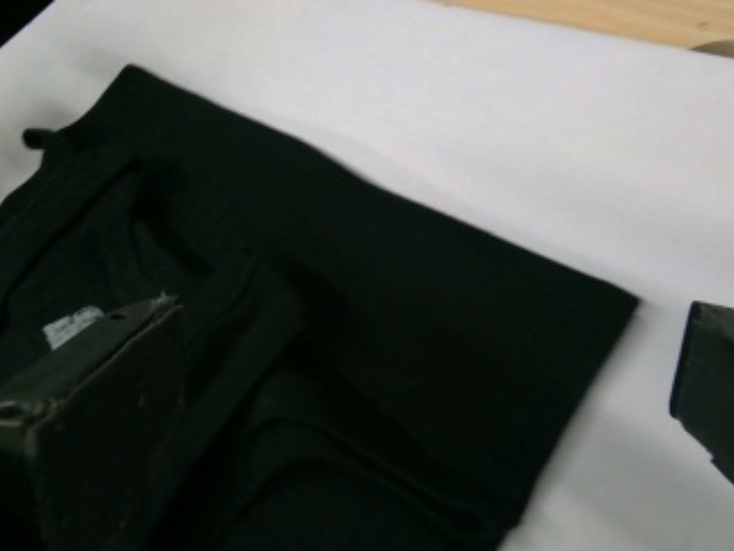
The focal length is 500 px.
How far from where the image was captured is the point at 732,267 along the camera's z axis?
16.8 centimetres

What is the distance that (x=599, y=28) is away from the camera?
271mm

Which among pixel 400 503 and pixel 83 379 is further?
pixel 400 503

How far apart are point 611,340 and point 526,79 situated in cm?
13.9

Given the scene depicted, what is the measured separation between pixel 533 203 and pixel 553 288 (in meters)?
0.042

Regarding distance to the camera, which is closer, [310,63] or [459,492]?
[459,492]

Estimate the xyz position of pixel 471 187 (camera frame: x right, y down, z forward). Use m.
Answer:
(0.046, -0.039, 0.221)

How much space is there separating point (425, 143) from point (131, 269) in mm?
162

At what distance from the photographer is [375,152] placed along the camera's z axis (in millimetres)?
250

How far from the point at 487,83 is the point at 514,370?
151 millimetres

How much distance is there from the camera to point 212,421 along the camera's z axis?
7.91 inches

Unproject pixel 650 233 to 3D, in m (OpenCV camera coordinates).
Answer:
(0.106, -0.016, 0.184)

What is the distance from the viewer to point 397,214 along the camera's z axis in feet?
0.728

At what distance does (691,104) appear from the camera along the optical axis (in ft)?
0.672

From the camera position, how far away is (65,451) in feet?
0.197

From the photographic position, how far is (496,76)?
9.81 inches

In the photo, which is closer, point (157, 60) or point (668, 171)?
point (668, 171)
